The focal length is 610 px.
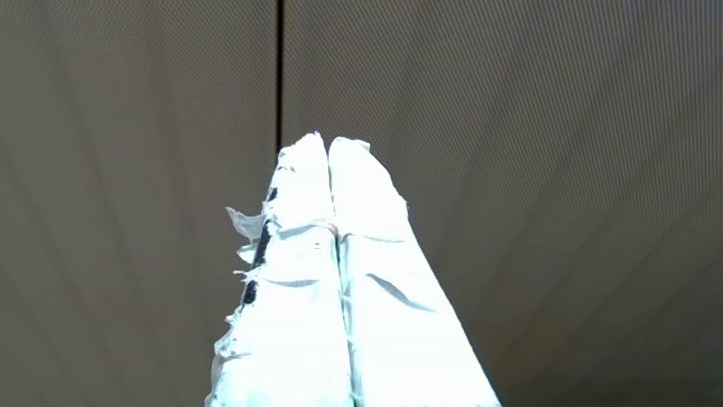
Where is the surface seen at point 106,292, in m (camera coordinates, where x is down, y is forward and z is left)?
(0.064, 0.420, 0.184)

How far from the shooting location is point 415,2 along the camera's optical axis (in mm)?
250

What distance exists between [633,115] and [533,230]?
3.90 inches

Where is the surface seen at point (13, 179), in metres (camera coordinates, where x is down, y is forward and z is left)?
(-0.013, 0.317, 0.194)

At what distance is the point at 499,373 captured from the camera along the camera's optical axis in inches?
22.78

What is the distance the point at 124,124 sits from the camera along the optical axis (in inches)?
11.38

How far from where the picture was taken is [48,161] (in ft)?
1.00

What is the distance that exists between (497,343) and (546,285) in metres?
0.10

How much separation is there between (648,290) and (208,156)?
1.085 ft

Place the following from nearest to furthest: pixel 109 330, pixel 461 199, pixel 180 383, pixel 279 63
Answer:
1. pixel 279 63
2. pixel 461 199
3. pixel 109 330
4. pixel 180 383

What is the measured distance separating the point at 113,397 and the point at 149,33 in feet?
1.52

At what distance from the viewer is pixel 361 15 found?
0.826 feet

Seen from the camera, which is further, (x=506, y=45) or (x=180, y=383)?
(x=180, y=383)

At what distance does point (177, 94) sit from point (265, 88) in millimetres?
41

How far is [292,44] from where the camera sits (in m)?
0.26

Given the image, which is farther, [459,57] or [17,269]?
[17,269]

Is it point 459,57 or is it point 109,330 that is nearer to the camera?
point 459,57

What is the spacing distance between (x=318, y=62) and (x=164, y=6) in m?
0.07

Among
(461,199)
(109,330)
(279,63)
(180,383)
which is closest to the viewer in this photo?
(279,63)

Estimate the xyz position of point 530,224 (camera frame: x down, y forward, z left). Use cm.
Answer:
(1.2, 38.3, -10.0)

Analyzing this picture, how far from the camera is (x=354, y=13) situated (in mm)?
251

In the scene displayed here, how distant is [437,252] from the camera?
40.2 cm

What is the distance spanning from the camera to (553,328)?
0.51 meters
